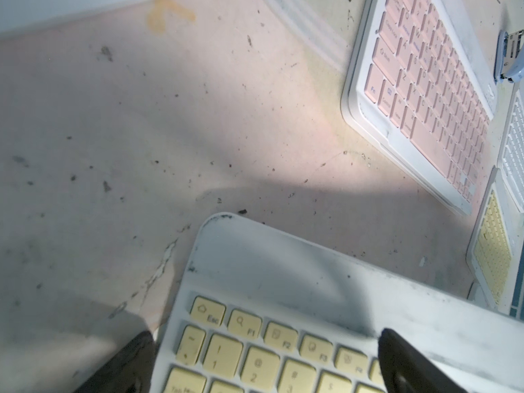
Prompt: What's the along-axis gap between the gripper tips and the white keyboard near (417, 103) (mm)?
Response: 133

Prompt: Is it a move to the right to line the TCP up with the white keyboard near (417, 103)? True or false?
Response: true

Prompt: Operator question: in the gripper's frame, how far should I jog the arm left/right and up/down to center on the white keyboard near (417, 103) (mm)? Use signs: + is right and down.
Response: [120, -73]

